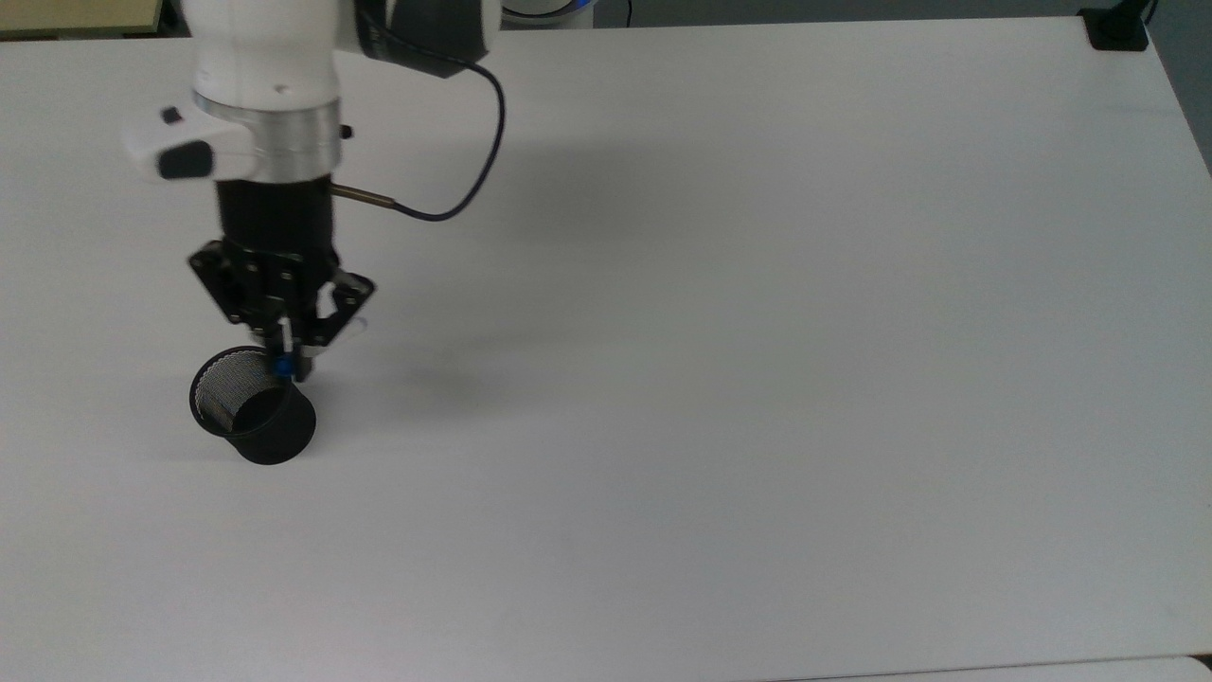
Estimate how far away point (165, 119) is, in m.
0.507
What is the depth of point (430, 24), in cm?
54.1
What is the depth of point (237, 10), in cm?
46.3
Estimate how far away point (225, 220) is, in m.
0.556
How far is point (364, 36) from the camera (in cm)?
55.7
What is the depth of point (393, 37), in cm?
55.4
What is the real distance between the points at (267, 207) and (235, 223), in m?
0.029
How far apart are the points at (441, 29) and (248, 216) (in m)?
0.173
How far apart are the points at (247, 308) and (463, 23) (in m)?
0.258
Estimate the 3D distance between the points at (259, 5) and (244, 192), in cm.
12.3
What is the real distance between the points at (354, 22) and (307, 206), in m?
0.123
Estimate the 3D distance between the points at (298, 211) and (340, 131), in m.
0.059
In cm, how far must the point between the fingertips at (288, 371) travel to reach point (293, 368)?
2.1
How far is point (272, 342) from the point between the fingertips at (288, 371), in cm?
3.1
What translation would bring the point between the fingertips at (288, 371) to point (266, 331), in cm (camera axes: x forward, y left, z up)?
-3.2, 0.4, 3.2
